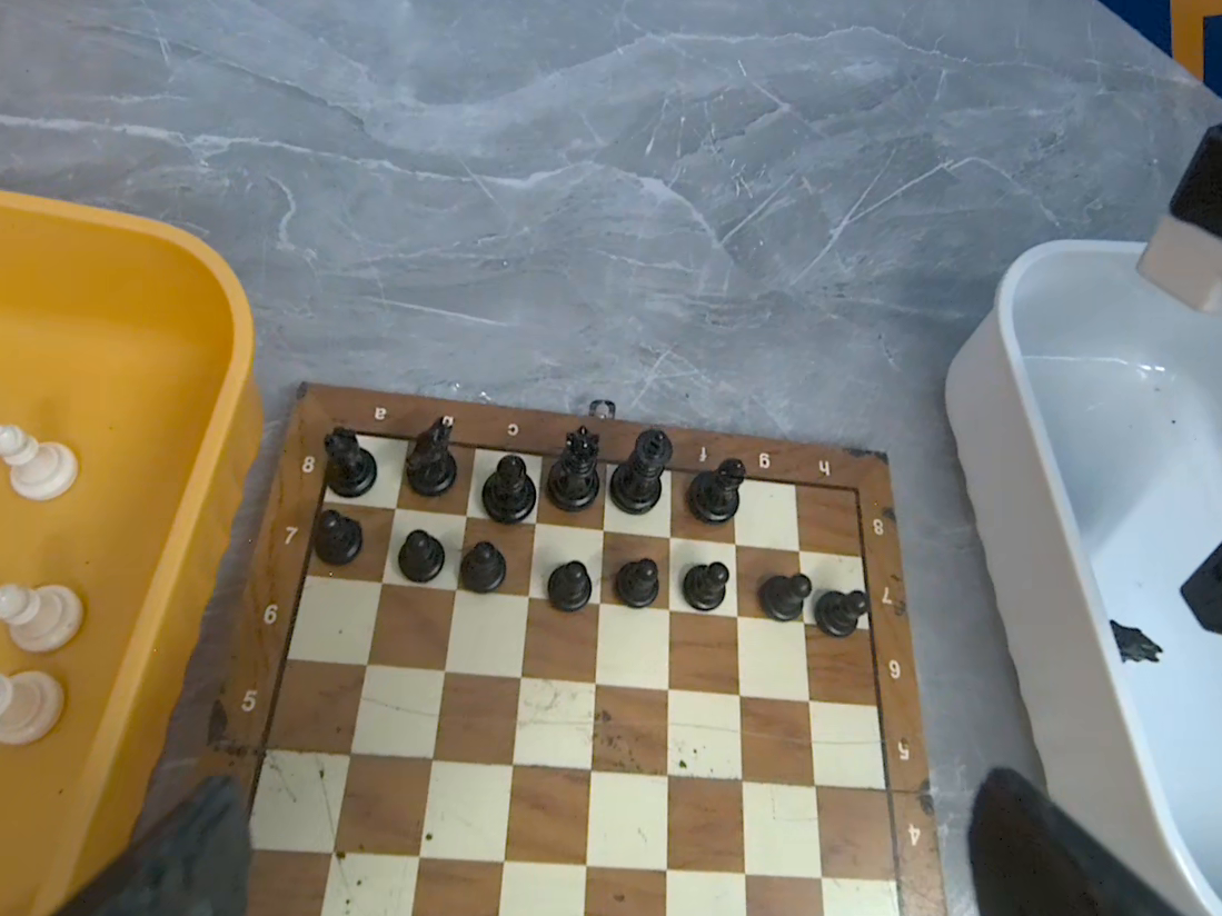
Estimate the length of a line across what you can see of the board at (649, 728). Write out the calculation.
Real size ~ 23.7 cm
Edges: (211, 728), (920, 728)
Size in the image = 920 - 211 = 709 px
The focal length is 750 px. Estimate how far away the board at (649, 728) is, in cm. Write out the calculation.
Depth = focal length * real size / size in the image = 750 * 23.7 / 709 = 25.1 cm
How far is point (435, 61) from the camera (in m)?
0.40
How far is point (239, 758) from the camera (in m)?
0.23
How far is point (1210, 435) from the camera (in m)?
0.36
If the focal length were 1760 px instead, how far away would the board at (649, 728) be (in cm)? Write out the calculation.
Depth = focal length * real size / size in the image = 1760 * 23.7 / 709 = 58.8 cm
